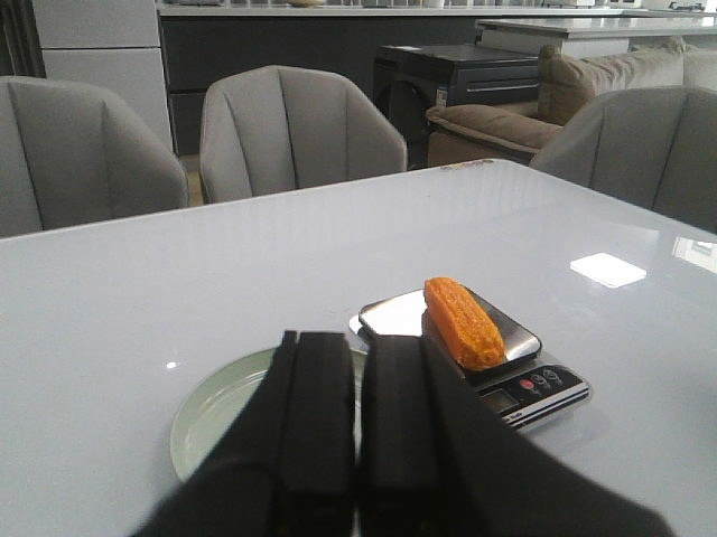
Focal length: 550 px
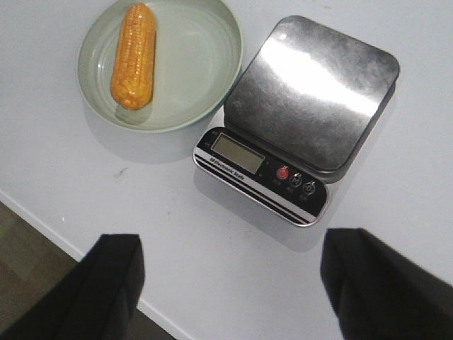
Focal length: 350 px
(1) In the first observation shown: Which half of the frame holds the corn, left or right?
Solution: right
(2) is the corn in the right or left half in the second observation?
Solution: left
